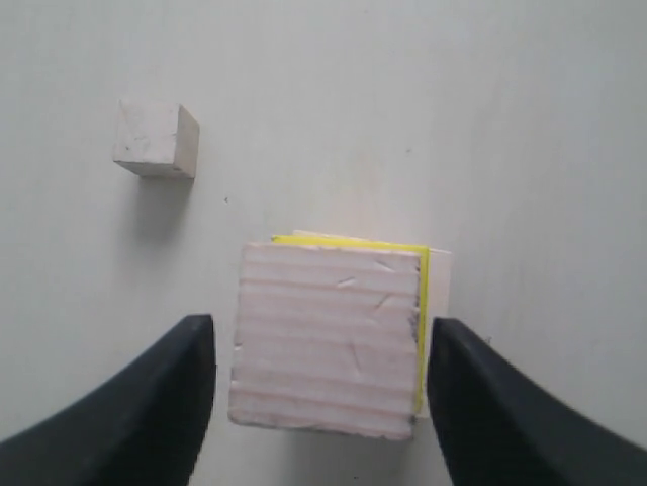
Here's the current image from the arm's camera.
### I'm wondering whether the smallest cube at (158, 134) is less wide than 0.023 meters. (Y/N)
N

